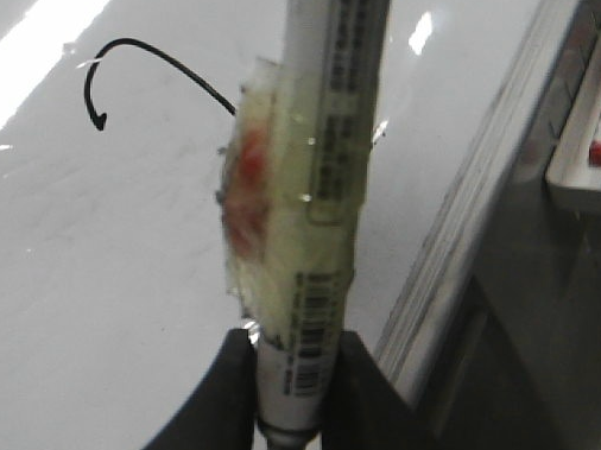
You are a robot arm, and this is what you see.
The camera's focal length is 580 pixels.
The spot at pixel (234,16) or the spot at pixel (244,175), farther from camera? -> The spot at pixel (234,16).
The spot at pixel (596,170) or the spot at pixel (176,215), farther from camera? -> The spot at pixel (596,170).
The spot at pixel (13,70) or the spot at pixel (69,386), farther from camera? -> The spot at pixel (13,70).
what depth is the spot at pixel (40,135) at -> 215 mm.
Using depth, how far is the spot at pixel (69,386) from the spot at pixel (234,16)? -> 164 mm.
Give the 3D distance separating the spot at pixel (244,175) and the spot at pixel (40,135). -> 154 mm.
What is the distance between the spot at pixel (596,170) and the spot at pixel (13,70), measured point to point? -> 378 mm.
